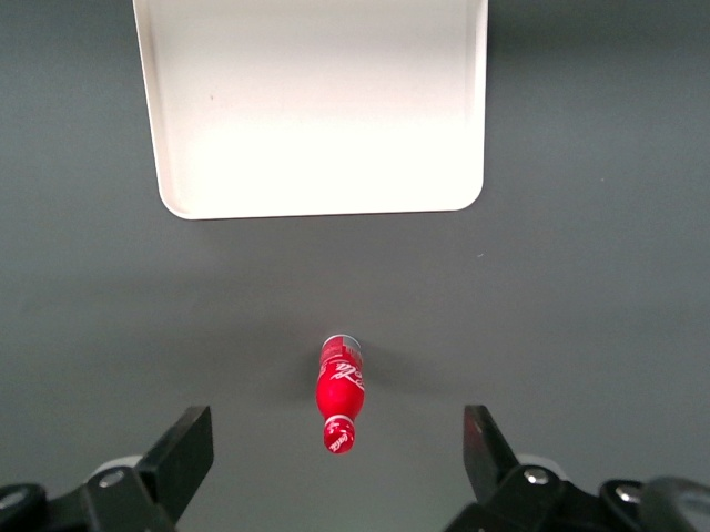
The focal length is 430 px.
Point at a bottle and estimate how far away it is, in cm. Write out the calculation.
Location: (338, 388)
Edges: (316, 394), (364, 394)
Apparent size = 364 - 316 = 48 px
True size ~ 5.0 cm
Distance = focal length * true size / apparent size = 430 * 5.0 / 48 = 44.8 cm
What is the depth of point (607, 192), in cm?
51.7
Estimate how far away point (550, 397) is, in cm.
58.5
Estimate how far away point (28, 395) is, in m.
0.55
